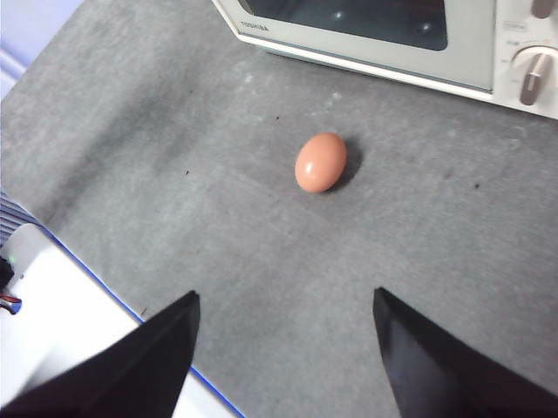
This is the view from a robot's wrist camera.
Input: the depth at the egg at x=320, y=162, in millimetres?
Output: The egg at x=320, y=162 sits about 342 millimetres away.
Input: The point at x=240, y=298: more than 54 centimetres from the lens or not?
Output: No.
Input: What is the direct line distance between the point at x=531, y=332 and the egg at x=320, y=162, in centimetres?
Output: Approximately 19.9 centimetres.
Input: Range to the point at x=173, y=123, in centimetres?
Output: Depth: 49.8 centimetres.
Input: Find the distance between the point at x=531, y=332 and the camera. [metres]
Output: Its depth is about 0.266 metres.
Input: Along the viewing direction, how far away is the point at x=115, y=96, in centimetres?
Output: Maybe 57.2 centimetres.
